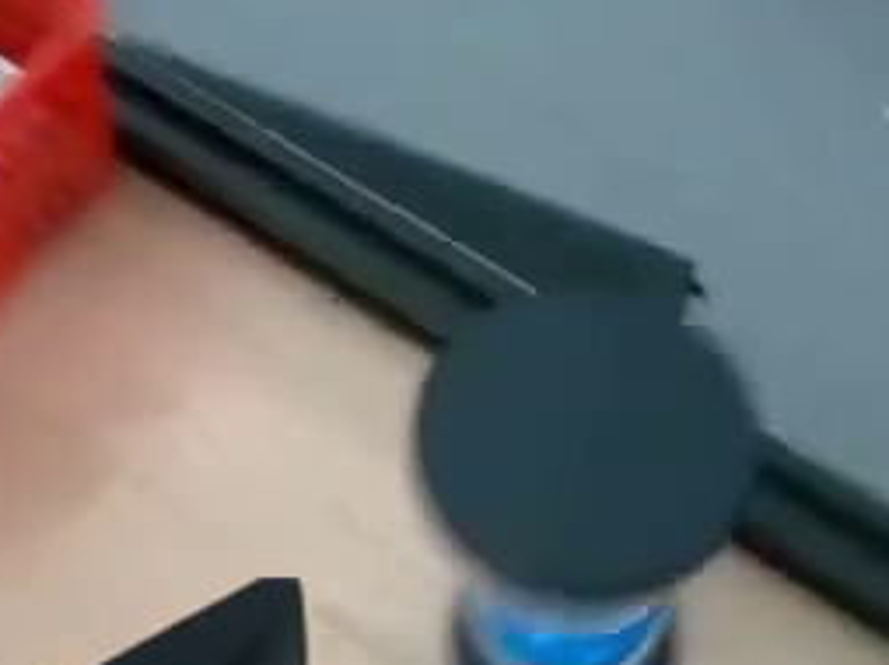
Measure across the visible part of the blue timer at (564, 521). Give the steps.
Real span ≈ 3.9 cm
Opposite edges: (452, 544), (751, 485)
Span in the image = sqrt((751 - 452)^2 + (544 - 485)^2) = 305 px
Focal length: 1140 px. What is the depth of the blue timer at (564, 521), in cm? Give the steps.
Depth = focal length * real span / span in the image = 1140 * 3.9 / 305 = 14.6 cm
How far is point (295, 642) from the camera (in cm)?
10.4
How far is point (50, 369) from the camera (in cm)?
26.7
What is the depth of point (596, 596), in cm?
13.9
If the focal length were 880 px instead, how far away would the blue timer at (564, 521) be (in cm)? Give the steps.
Depth = focal length * real span / span in the image = 880 * 3.9 / 305 = 11.3 cm
